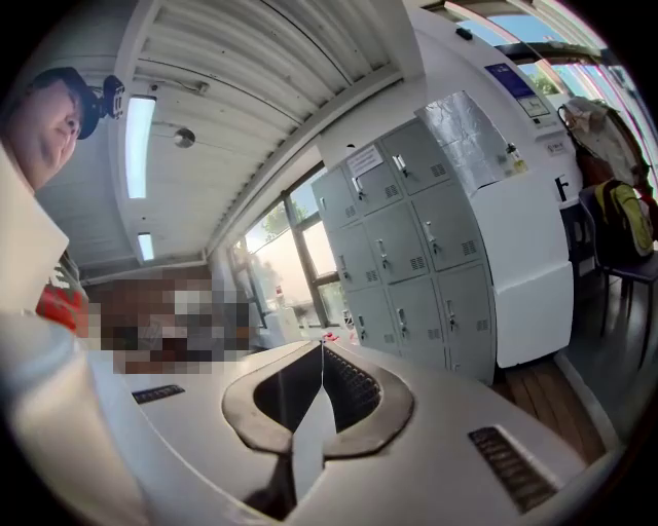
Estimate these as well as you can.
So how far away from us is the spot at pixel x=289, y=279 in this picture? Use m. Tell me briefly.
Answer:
It's 2.61 m away.
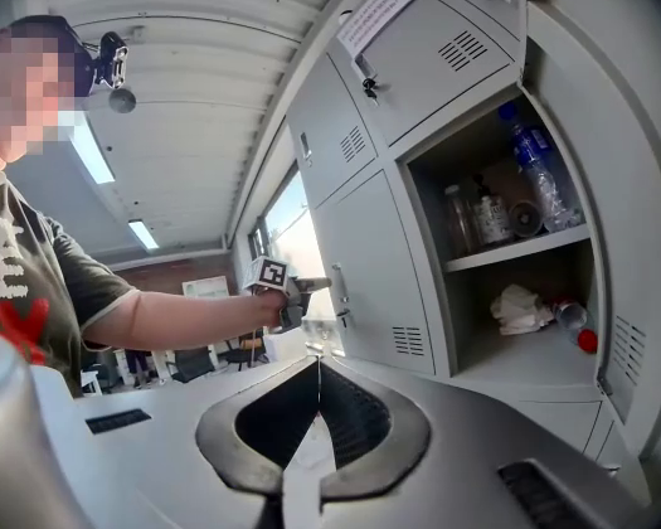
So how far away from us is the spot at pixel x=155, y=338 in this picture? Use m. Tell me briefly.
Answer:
It's 0.25 m away.
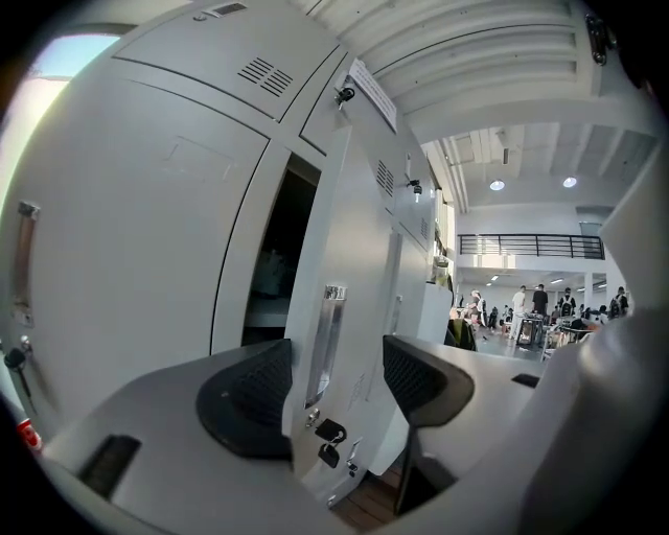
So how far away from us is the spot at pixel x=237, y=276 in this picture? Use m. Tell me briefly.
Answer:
It's 0.14 m away.
